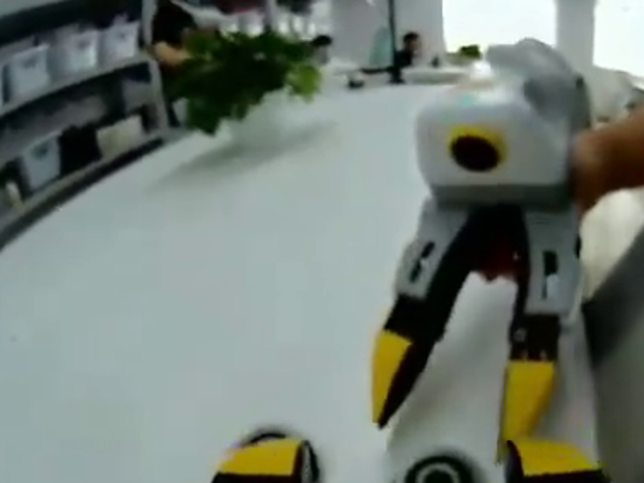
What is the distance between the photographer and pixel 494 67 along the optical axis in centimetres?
15.1

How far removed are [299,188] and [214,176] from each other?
0.808ft

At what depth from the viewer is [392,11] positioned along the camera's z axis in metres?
1.729

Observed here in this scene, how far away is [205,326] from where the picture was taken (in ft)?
0.955

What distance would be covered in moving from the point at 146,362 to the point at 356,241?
23.4cm

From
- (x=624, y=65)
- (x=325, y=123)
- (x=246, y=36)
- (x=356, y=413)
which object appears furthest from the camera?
(x=624, y=65)

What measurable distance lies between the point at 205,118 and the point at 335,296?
61.0 cm

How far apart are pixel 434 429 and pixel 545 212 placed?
0.434 ft

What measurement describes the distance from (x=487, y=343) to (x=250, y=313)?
7.43 inches

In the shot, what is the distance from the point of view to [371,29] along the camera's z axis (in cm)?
448.6

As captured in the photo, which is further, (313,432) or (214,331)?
(214,331)

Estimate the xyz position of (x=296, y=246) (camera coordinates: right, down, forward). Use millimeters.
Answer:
(-27, 5, 383)

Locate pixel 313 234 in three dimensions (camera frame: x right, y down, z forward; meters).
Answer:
(-0.009, -0.008, 0.398)

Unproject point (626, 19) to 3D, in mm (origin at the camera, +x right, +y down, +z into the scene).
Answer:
(3773, -3203, 2877)

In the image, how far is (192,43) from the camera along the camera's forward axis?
71.5cm

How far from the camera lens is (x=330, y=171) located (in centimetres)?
58.3

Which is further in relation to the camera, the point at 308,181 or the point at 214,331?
the point at 308,181

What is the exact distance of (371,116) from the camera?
38.43 inches

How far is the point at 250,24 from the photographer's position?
298.1 centimetres

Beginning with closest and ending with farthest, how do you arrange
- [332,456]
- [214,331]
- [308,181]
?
[332,456]
[214,331]
[308,181]

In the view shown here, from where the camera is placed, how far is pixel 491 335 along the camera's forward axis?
224mm

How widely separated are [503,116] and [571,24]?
5.393 m
